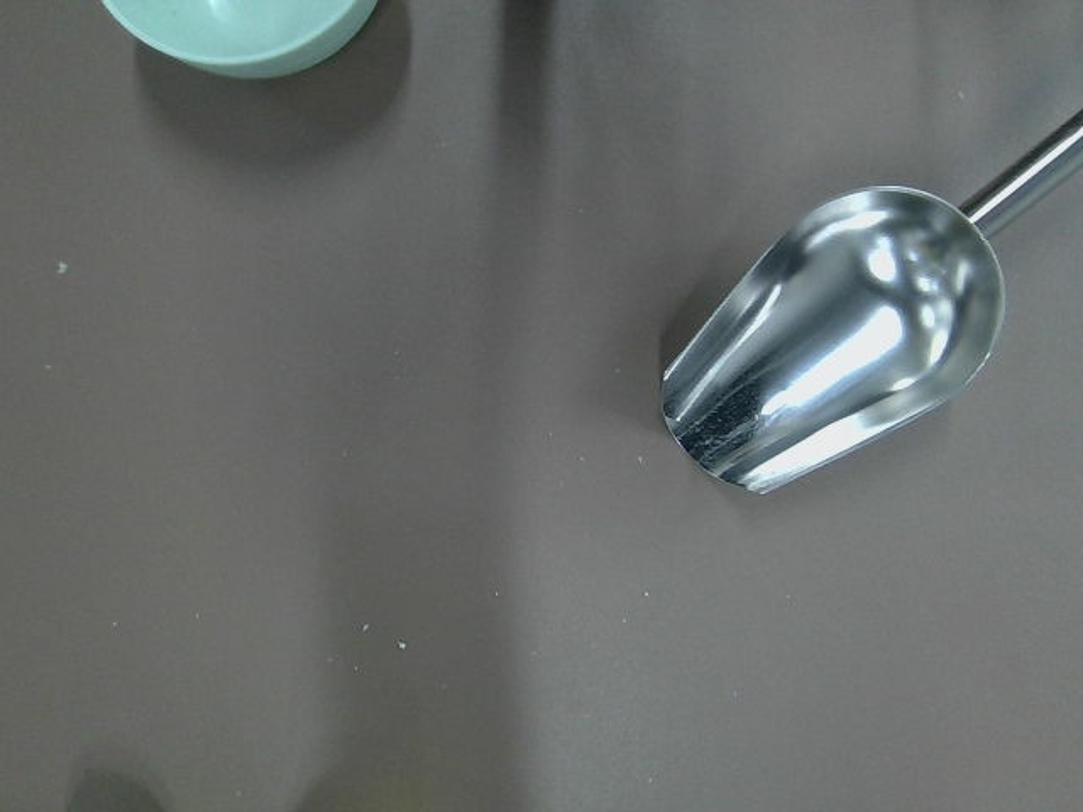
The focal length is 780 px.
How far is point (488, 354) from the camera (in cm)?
36.8
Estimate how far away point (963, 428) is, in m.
0.356
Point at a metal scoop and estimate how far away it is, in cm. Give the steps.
Location: (830, 339)
Endpoints: (838, 198), (943, 403)
Size in pixels = √((943 − 838)² + (403 − 198)²) = 230 px
Actual size ≈ 9.8 cm
Depth = focal length × actual size ÷ size in pixels = 780 × 9.8 ÷ 230 = 33.2 cm
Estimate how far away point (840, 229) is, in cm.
33.3
